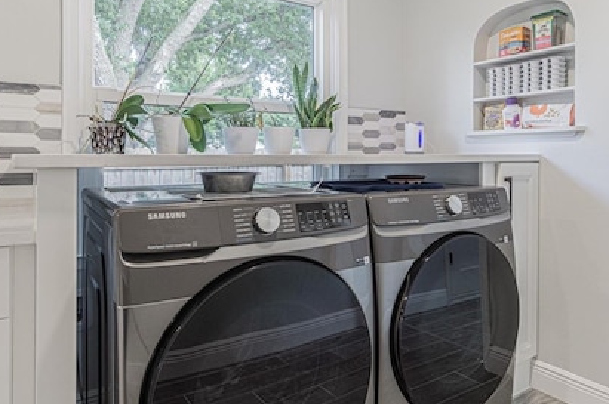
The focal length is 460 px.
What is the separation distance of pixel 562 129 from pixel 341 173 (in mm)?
1030

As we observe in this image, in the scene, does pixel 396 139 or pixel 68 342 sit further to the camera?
pixel 396 139

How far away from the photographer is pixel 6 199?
1.69 metres

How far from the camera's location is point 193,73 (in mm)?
2206

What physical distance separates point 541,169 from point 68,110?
210cm

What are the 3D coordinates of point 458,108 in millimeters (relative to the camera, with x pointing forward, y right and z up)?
(2580, 856, 523)

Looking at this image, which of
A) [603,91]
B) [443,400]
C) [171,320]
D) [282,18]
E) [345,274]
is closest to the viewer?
[171,320]

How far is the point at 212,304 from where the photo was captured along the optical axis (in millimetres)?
1063

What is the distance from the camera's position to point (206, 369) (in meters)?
1.07

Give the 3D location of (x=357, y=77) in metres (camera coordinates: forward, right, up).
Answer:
(2.66, 0.31, 0.73)

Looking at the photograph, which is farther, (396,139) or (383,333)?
(396,139)

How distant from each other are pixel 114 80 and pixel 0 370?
1.28 metres

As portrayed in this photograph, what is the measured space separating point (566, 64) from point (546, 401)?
1534mm

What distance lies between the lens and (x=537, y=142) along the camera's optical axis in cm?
221

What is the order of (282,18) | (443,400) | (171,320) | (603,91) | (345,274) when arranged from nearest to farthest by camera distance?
(171,320) < (345,274) < (443,400) < (603,91) < (282,18)

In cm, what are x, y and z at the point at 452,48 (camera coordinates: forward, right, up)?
(258, 83, 87)

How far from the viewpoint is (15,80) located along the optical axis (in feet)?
5.55

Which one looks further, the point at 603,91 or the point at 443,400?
the point at 603,91

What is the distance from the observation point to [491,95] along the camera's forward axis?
8.08 feet

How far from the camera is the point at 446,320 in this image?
151cm

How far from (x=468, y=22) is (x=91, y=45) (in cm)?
191

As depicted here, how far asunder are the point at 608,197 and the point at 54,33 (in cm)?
233

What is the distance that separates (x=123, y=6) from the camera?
6.62 feet
